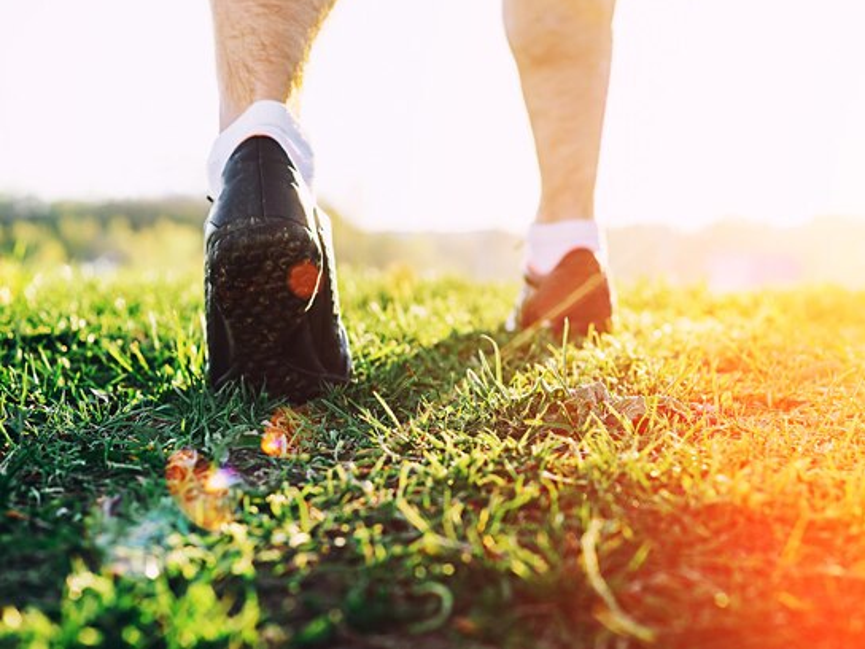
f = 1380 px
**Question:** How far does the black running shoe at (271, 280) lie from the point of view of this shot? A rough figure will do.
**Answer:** I'd estimate 107 cm.

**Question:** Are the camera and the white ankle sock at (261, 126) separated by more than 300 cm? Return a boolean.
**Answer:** false

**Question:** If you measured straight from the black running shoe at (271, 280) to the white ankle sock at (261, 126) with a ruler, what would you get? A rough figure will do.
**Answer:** Somewhere around 14 cm.

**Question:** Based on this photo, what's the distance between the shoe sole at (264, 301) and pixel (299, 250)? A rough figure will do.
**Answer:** It's about 5 cm.

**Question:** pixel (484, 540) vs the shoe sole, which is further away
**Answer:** The shoe sole is further away.

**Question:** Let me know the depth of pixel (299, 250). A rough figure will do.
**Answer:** 106 cm from the camera.

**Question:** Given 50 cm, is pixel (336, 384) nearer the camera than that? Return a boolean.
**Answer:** false

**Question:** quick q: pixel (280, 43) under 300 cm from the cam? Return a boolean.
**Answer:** true

